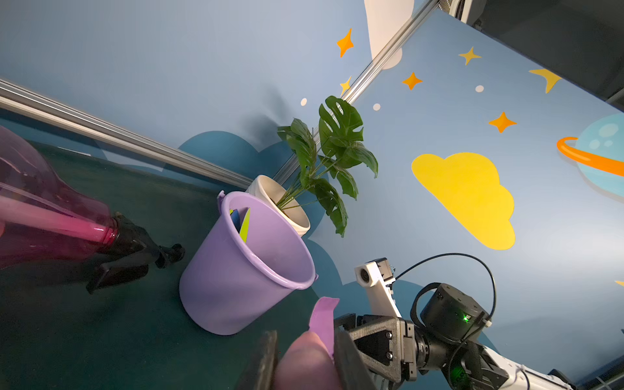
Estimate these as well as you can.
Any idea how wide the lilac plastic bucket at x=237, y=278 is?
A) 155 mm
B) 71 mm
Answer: A) 155 mm
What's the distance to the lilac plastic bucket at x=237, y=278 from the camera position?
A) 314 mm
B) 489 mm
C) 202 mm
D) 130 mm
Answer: A) 314 mm
